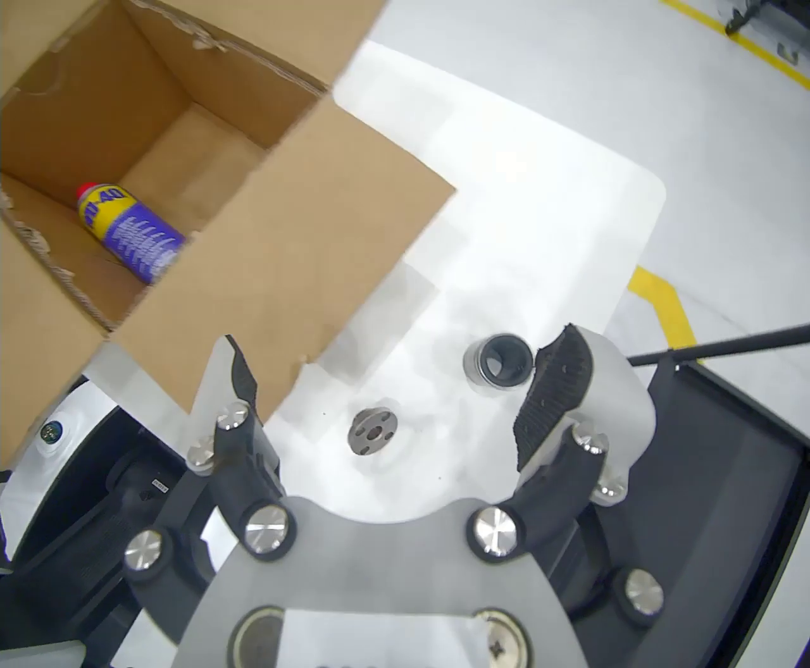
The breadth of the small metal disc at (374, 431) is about 42 mm.
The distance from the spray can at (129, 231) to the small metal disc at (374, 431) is 337 mm.
